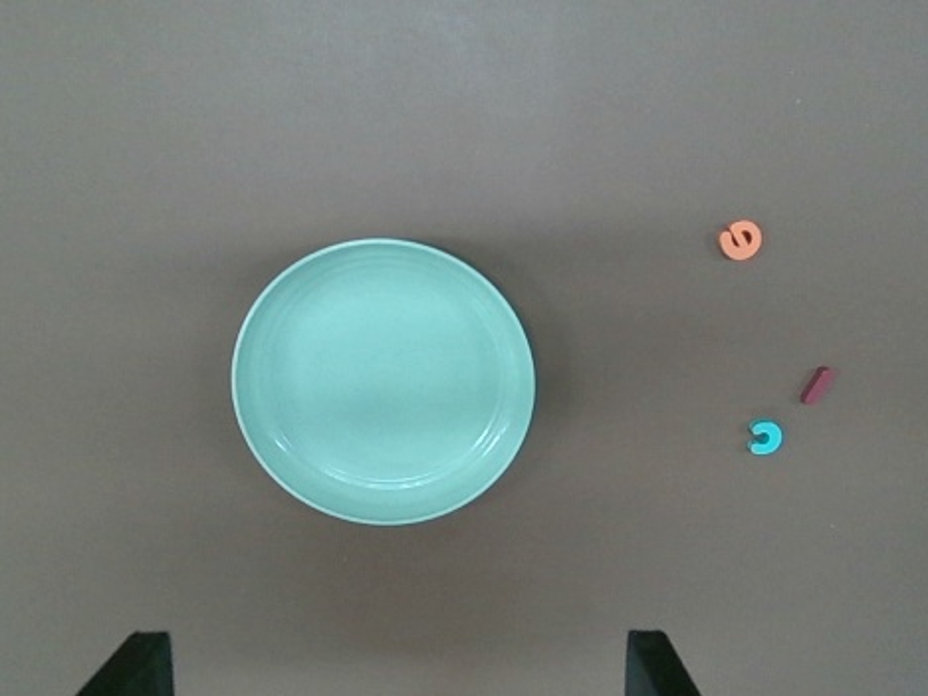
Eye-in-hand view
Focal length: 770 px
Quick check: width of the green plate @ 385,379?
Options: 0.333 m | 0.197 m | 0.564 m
0.197 m
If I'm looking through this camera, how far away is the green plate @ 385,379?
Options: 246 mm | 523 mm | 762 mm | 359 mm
523 mm
